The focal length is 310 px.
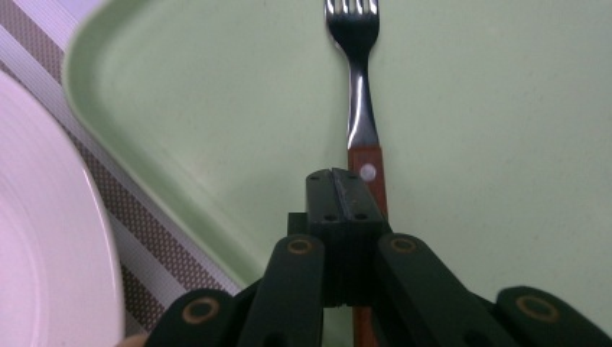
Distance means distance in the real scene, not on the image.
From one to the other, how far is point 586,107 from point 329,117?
0.128 meters

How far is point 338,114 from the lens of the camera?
5.87 inches

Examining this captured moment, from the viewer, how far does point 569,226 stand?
0.477 feet

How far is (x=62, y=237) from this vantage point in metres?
0.115

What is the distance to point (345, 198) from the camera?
8.3 centimetres

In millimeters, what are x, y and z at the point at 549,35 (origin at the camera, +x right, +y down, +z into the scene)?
(124, -71, 159)

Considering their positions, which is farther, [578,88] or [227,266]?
[578,88]

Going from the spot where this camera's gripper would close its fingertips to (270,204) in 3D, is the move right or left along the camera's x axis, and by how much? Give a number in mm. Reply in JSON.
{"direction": "left", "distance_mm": 26}

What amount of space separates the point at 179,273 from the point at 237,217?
0.111 ft

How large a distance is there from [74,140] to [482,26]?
205 mm

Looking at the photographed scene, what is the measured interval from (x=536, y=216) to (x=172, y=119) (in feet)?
0.579

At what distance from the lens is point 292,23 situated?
0.155 metres

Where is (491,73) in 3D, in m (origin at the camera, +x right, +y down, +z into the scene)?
(0.092, -0.050, 0.155)

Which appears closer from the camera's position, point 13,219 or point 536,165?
point 13,219

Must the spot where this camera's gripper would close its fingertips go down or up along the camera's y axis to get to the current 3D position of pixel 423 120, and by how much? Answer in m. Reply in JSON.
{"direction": "up", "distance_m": 0.033}

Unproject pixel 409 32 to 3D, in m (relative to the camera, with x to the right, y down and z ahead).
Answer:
(0.052, -0.071, 0.157)

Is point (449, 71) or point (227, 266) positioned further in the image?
point (449, 71)

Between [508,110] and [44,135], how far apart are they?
20.1cm

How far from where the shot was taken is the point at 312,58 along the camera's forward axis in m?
0.153

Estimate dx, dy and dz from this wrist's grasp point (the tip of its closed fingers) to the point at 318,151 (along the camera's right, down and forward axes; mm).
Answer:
(-4, -18, 33)

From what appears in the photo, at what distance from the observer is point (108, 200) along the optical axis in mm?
138

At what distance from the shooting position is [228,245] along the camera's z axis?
5.45 inches

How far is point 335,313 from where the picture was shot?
0.402ft

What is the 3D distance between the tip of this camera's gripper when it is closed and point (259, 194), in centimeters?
4.3
